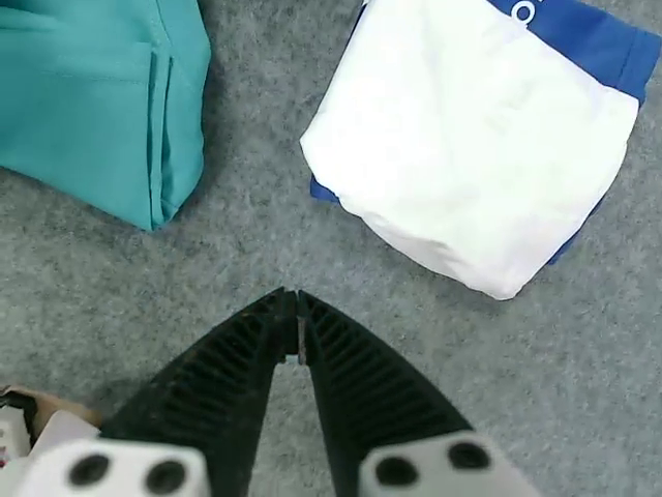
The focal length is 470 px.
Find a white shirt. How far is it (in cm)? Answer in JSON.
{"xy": [477, 155], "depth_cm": 24.5}
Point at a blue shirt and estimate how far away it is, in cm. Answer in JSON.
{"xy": [584, 40], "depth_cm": 27.0}
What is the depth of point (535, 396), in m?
0.334
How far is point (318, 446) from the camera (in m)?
0.300
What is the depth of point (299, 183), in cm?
26.5
